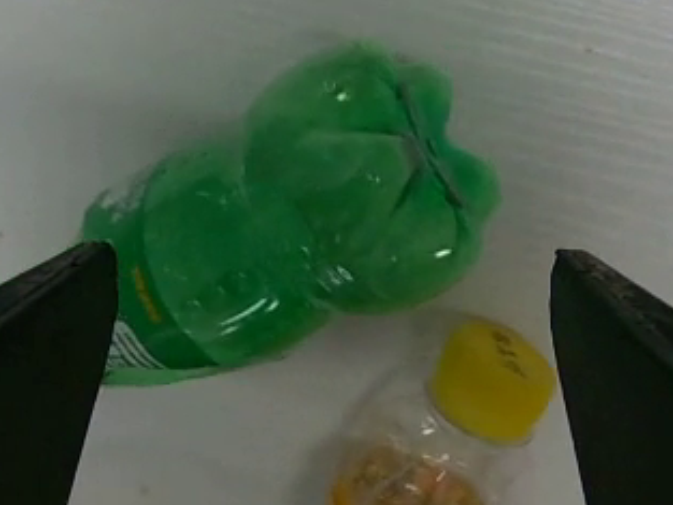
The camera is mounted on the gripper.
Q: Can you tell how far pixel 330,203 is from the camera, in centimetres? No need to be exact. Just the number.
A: 18
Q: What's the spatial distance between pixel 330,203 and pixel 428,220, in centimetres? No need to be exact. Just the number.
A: 2
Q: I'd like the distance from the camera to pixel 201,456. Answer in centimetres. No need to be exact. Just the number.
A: 30
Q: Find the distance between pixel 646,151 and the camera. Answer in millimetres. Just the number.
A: 226
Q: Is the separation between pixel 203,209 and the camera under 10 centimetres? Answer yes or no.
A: no
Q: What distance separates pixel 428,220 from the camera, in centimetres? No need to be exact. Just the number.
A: 18
